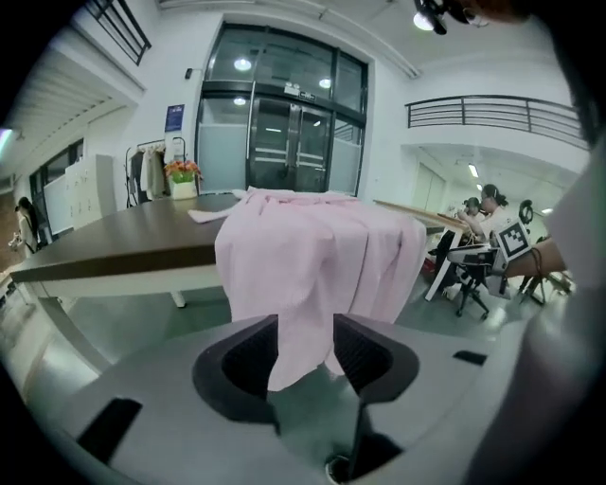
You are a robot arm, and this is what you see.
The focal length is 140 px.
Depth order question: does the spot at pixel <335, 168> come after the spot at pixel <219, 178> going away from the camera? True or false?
True.
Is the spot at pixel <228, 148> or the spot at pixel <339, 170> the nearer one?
The spot at pixel <228, 148>.
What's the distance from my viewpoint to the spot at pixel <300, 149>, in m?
2.53 m.
